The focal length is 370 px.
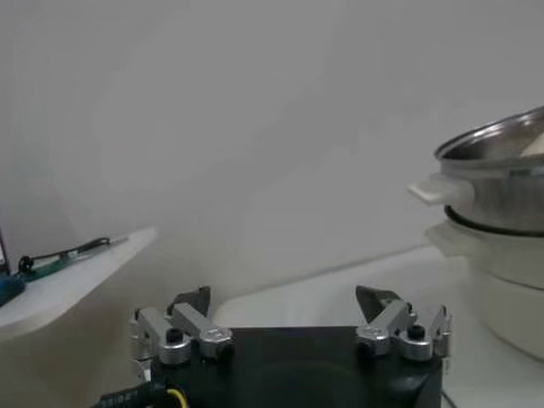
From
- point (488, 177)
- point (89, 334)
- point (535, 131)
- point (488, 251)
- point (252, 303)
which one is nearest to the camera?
point (488, 177)

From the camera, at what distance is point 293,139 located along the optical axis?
69.9 cm

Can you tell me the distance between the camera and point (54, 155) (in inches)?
29.35

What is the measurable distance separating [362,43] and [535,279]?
0.483 metres

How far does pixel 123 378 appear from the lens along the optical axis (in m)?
0.849

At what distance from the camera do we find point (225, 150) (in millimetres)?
713

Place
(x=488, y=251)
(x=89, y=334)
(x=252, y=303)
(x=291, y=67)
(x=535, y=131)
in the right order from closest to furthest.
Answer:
(x=488, y=251), (x=535, y=131), (x=291, y=67), (x=252, y=303), (x=89, y=334)

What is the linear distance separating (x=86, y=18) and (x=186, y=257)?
0.505 meters

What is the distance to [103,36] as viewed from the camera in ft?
2.251

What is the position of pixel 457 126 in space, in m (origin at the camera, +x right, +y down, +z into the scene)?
(0.339, -0.141, 0.672)

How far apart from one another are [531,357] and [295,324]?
0.319m

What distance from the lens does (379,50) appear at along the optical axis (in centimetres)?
65.3

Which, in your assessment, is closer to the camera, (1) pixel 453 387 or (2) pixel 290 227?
(1) pixel 453 387

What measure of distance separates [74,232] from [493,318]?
2.549 ft

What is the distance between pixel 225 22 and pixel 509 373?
66.8 cm

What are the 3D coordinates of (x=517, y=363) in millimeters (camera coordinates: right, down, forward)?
(256, 165, 379)

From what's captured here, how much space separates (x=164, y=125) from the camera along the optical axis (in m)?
0.713

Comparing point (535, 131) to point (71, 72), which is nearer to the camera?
point (535, 131)

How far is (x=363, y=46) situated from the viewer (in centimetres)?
65.4

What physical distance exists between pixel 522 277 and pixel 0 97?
3.041 ft

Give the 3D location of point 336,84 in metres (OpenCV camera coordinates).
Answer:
(0.117, -0.218, 0.671)

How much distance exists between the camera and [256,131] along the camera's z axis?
701 mm

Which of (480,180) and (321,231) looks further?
(321,231)
